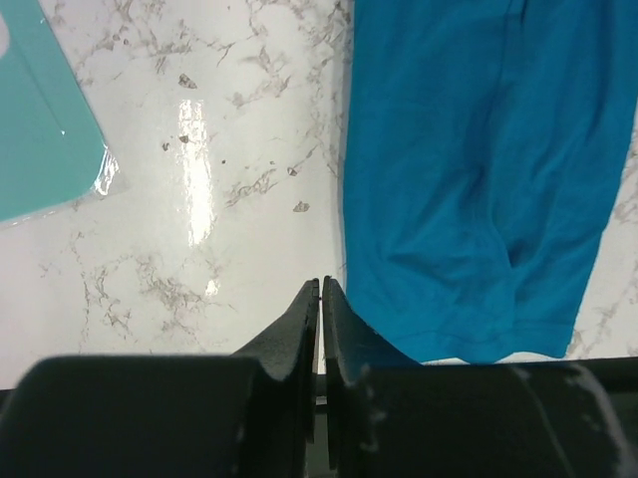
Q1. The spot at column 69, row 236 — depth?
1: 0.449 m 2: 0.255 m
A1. 2

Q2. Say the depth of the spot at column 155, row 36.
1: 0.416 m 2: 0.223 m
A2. 2

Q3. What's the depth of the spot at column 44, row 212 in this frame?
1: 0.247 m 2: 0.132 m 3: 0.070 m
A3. 1

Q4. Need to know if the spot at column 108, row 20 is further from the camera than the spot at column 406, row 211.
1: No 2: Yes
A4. 1

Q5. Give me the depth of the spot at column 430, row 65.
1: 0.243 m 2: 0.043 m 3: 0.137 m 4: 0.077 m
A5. 1

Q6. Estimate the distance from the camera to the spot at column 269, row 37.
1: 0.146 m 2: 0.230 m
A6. 2

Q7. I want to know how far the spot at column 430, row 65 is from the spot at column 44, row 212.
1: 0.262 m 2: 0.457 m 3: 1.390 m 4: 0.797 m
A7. 1

